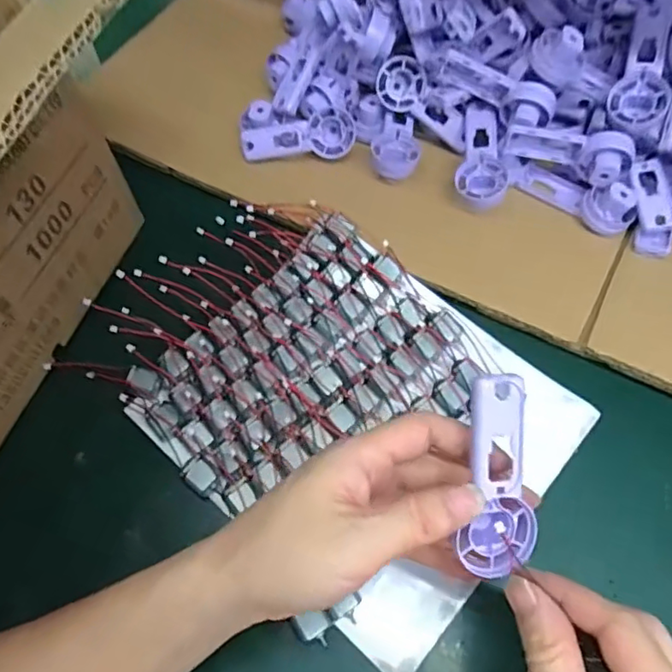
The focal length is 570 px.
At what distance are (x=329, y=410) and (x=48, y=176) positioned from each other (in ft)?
0.752

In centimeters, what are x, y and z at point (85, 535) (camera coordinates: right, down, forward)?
(-16.0, 12.8, 36.5)

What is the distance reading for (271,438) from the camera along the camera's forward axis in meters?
0.366

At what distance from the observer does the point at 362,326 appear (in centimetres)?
40.4

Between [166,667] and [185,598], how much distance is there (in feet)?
0.142

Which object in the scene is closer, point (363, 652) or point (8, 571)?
point (363, 652)

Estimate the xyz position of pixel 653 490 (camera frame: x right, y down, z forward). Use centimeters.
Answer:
(19.9, 9.7, 35.8)

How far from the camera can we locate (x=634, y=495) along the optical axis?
0.358 meters

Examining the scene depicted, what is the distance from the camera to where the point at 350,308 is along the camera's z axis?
1.351 ft

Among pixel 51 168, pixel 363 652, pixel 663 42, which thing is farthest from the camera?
pixel 663 42

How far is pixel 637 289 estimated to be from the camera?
45.7cm

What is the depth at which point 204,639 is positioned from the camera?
0.264 meters

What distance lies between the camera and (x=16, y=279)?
35.4 cm

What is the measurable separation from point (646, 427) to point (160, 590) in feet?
1.027

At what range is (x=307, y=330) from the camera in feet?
1.324

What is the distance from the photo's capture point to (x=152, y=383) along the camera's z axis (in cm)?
39.3

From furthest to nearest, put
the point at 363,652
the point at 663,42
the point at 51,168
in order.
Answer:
the point at 663,42
the point at 51,168
the point at 363,652

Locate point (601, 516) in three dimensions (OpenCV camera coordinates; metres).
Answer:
(0.164, 0.112, 0.353)

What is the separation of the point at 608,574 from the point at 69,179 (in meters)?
0.414

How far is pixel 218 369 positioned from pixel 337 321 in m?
0.089

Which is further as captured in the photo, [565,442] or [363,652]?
[565,442]

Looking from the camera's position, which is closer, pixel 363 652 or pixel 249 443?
pixel 363 652

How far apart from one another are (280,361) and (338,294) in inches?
2.60
